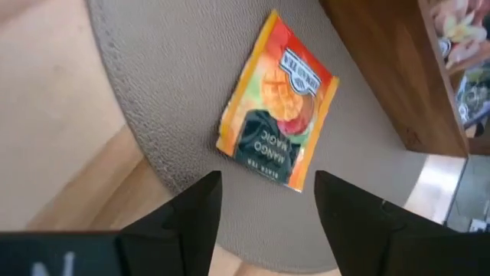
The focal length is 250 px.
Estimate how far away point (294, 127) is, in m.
0.142
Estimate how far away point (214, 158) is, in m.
0.118
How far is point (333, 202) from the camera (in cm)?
8.7
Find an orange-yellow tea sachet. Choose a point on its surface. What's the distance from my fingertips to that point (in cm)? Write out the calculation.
Where the fingertips would meet: at (269, 183), depth ≈ 11.0 cm
Orange-yellow tea sachet: at (274, 114), depth ≈ 13.2 cm
Forward = object depth - fingertip depth = 13.2 - 11.0 = 2.2 cm
Right of the fingertips ≈ 0.4 cm
Down from the fingertips ≈ -3.3 cm
Distance = sqrt(forward^2 + right^2 + down^2) = sqrt(2.2^2 + 0.4^2 + (-3.3)^2) = 4.0 cm
